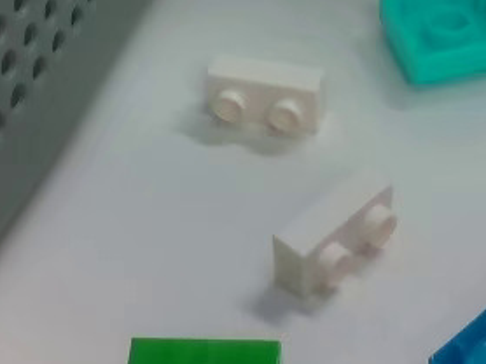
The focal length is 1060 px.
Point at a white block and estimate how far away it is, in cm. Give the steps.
Pixel: (352, 219)
Endpoints: (277, 283), (392, 191)
Apparent size = sqrt((392 - 277)^2 + (283 - 191)^2) = 147 px
Physical size ≈ 3.5 cm
Distance = focal length * physical size / apparent size = 1060 * 3.5 / 147 = 25.2 cm
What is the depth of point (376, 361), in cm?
23.5
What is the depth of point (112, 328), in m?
0.245
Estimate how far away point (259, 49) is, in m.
0.317
